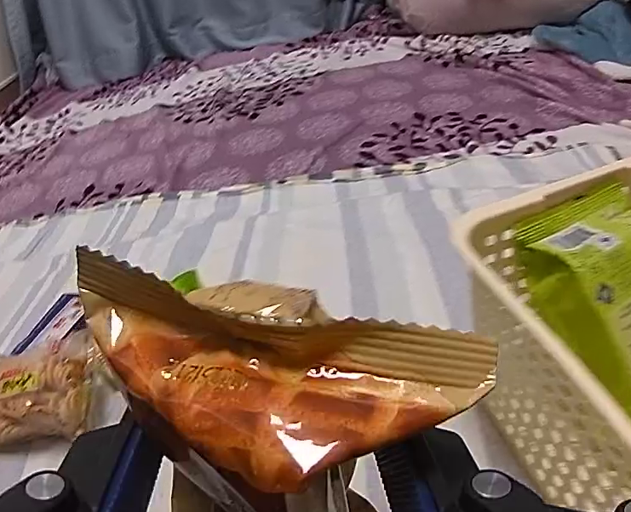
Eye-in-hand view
Prompt: Are the camera and the surface at (366,295) more than 200 millimetres apart? Return a boolean.
Response: true

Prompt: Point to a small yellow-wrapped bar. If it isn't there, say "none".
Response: none

Prompt: Find a tan-and-orange snack bag and give the pixel. If it isn't there, say "none".
Response: (271,397)

